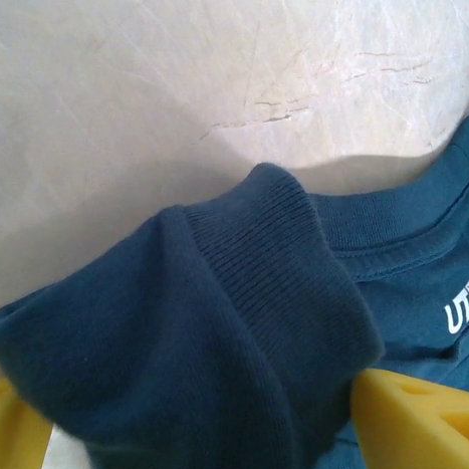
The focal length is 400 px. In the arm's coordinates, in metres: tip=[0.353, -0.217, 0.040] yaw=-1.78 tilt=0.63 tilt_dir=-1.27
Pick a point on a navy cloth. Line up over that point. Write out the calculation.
Navy cloth: pixel (201, 352)
Going straight down, the gripper lands at: (202, 391)
Offset right in the picture ≈ -0.009 m
Offset up in the picture ≈ 0.019 m
Picture right, in the arm's axes = (cos(yaw), sin(yaw)) = (cos(-1.78), sin(-1.78)) = (-0.208, -0.978)
Picture up, in the arm's axes = (-sin(yaw), cos(yaw)) = (0.978, -0.208)
Move = offset right × picture right + offset up × picture up = -0.009 × (-0.208, -0.978) + 0.019 × (0.978, -0.208) = (0.020, 0.005) m
Goal = tip + move = (0.353, -0.217) + (0.020, 0.005) = (0.373, -0.212) m
Distance to move = √(0.020² + 0.005²) = 0.021 m
Lined up before moving (within 0.02 m)? 0.021 ≥ 0.02, so no
